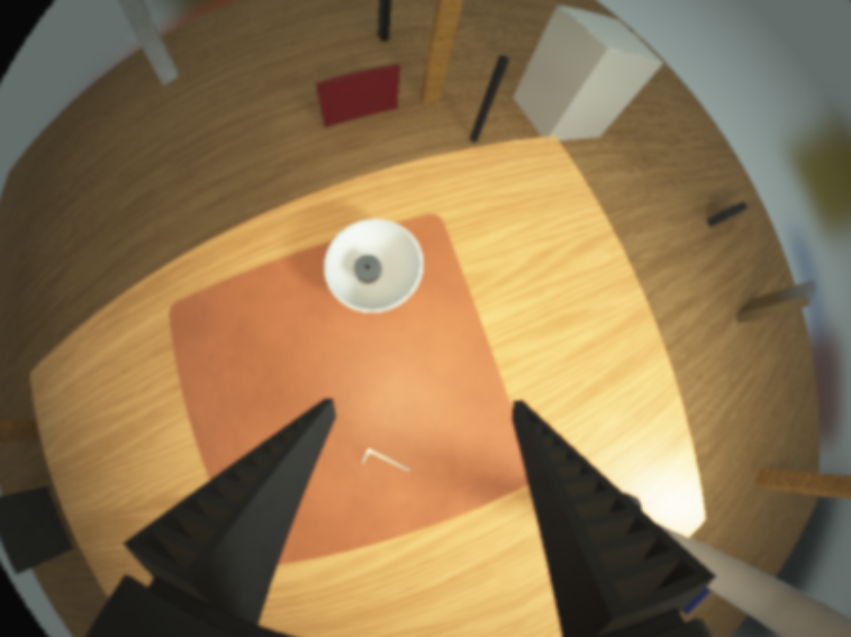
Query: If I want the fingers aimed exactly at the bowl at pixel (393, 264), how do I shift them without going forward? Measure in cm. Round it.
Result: Left: 6 centimeters, up: 2 centimeters.
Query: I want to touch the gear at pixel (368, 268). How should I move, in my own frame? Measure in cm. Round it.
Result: Left: 9 centimeters, up: 2 centimeters, forward: 31 centimeters.
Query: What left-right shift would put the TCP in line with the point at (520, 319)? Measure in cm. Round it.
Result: Right: 11 centimeters.
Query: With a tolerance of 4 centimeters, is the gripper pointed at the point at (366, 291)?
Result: Nope.
